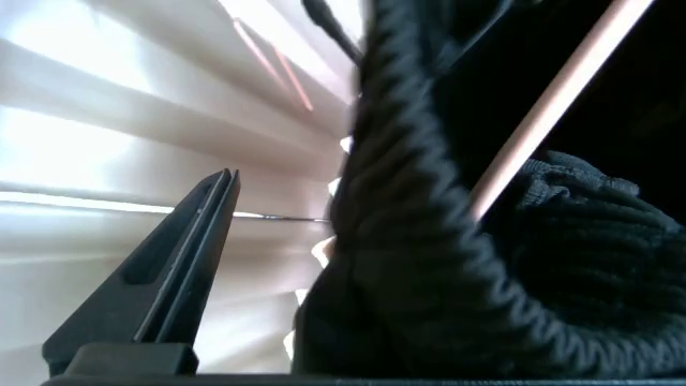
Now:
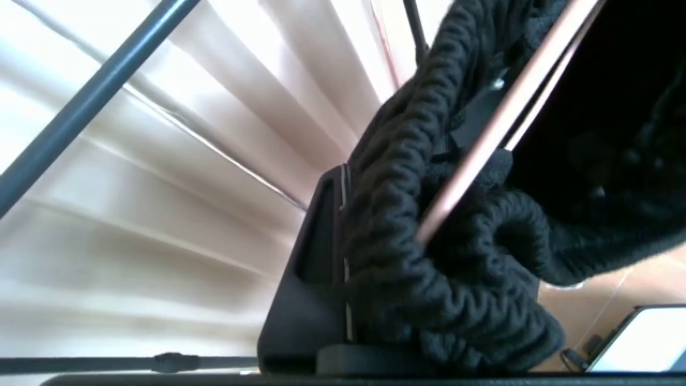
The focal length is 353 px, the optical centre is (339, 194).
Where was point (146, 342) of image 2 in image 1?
out of view
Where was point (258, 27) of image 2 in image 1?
[106, 40]
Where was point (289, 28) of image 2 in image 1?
[148, 26]
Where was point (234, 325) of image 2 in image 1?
[244, 350]
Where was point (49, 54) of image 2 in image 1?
out of view
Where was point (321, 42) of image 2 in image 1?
[196, 27]
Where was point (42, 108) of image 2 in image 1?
out of view
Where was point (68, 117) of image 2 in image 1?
out of view
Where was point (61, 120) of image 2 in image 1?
out of view
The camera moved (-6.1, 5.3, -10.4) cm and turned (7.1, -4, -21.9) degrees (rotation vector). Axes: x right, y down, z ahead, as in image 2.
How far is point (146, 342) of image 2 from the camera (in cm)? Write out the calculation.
In image 1: out of view, so can't triangulate
Depth: about 92.3 cm
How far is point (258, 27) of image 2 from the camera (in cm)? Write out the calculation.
In image 1: (106, 40)
Lens distortion: small
With the camera's turn undone = (106, 40) rotated by (-7.1, 4, 21.9) degrees = (210, 30)
Shift in x = 210 - 258 = -48 px
Pixels from centre = 210 - 339 = -129 px
Depth = (focal length * move right - pixels from centre * move ahead) / shift = (353 * (-6.1) - (-129) * (-10.4)) / (-48) = (-2153.3 - 1341.6) / (-48) = -3494.9 / (-48) = 72.8 cm
